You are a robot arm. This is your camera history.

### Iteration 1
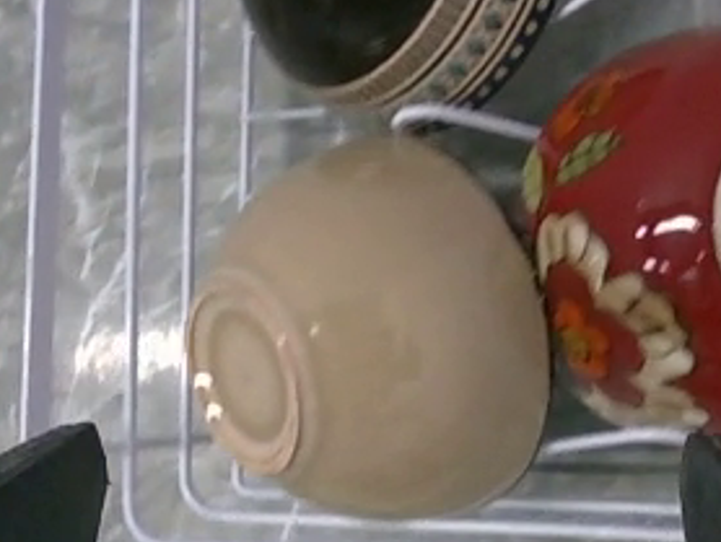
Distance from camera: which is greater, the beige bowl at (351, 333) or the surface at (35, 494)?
The beige bowl at (351, 333).

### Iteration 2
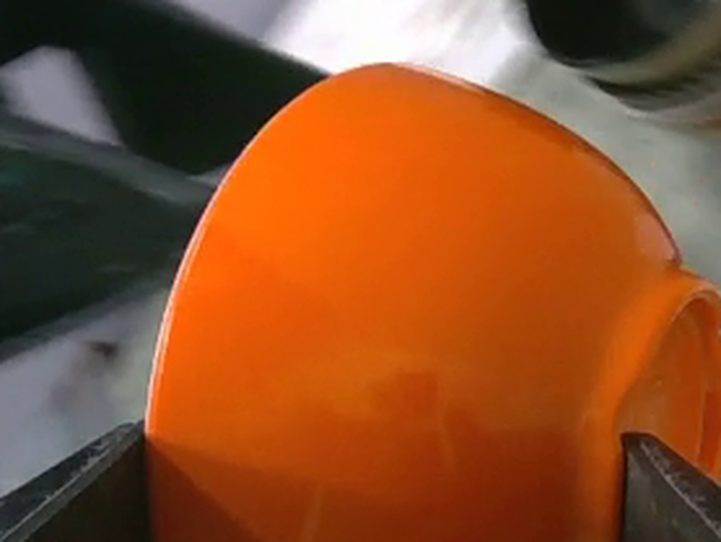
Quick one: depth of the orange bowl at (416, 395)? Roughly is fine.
13 centimeters.
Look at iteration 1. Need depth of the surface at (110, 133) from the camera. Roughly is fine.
42 centimeters.
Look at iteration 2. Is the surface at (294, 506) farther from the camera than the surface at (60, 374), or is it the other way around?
The surface at (60, 374).
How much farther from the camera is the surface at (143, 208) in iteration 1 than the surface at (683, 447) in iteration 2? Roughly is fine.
24 centimeters.
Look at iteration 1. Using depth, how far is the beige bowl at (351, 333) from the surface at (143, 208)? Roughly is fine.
19 centimeters.
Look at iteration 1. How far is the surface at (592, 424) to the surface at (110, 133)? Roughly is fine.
22 centimeters.
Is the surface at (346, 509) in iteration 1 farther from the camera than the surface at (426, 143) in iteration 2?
Yes.
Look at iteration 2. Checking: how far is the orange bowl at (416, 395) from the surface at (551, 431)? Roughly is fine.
2 centimeters.
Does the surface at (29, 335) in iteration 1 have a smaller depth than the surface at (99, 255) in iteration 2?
No.
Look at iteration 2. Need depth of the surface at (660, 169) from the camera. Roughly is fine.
44 centimeters.
